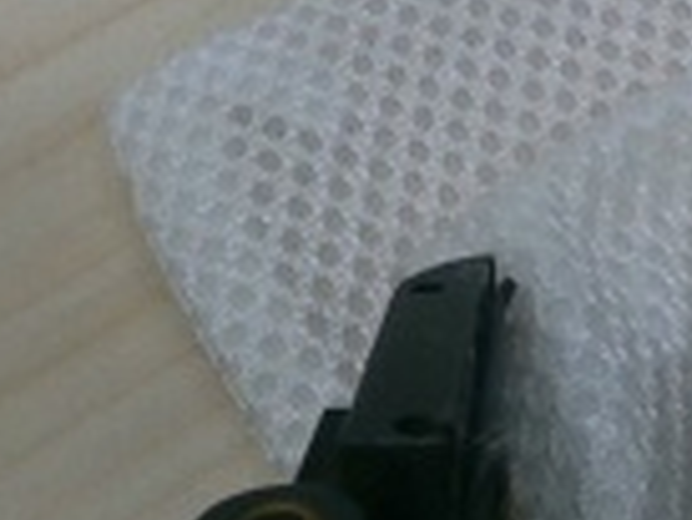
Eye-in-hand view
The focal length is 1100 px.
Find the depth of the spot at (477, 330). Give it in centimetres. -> 8.6 cm
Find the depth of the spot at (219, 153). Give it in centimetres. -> 12.5 cm
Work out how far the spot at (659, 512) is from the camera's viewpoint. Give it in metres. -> 0.094 m
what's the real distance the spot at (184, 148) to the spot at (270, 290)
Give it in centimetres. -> 2.2 cm
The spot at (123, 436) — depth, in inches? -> 5.0 in
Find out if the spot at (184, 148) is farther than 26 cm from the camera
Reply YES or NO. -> NO
